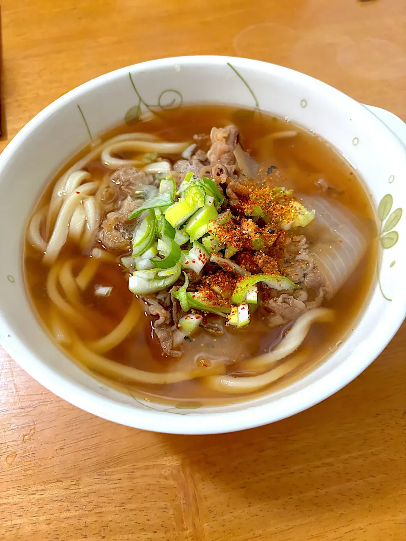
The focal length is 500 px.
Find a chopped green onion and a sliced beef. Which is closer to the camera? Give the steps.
Chopped green onion: pixel (260, 278), depth ~ 21.1 cm
Sliced beef: pixel (222, 152), depth ~ 24.9 cm
Depths: 21.1 < 24.9
Answer: chopped green onion
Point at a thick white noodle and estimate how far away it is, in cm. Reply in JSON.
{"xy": [135, 372], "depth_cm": 21.3}
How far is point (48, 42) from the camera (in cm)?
29.6
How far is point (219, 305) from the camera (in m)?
0.215
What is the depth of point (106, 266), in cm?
24.0
